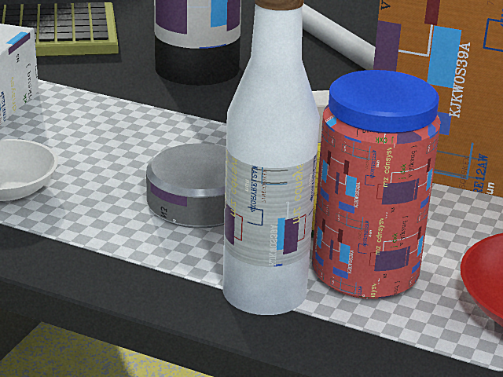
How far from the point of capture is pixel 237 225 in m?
0.684

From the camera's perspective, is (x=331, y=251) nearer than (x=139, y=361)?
Yes

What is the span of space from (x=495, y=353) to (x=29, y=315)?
0.327m

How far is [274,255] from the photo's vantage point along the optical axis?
2.250ft

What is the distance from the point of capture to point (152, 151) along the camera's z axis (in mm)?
913

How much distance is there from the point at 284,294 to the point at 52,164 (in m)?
0.252

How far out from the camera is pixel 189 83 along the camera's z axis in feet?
3.421

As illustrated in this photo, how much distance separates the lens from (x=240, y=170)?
662 mm

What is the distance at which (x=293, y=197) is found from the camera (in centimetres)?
66.8

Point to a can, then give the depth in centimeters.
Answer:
(188,185), 79.2 centimeters

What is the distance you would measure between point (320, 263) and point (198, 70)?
1.185 ft

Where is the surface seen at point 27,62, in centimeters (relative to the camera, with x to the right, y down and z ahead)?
(-21.3, -12.0, 98.2)

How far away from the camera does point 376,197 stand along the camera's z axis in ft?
2.240

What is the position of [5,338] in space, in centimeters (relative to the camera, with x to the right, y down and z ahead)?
(-46.1, 28.2, 193.4)

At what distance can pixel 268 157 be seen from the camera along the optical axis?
64.9 cm

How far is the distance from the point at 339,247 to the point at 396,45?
8.16 inches

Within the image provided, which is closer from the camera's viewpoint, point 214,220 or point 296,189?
point 296,189

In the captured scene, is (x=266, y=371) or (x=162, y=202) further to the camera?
(x=162, y=202)
